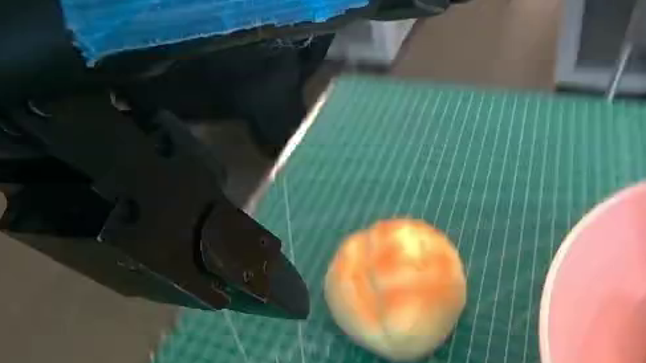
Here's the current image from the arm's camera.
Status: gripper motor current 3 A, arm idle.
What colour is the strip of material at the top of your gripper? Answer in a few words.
Bright blue
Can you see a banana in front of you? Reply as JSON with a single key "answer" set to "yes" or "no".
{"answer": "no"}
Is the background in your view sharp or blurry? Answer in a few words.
Blurry
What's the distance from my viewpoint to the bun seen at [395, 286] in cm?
27.0 centimeters
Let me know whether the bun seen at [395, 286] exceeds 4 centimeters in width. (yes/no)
Yes
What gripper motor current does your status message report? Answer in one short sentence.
The gripper motor current is 3 A.
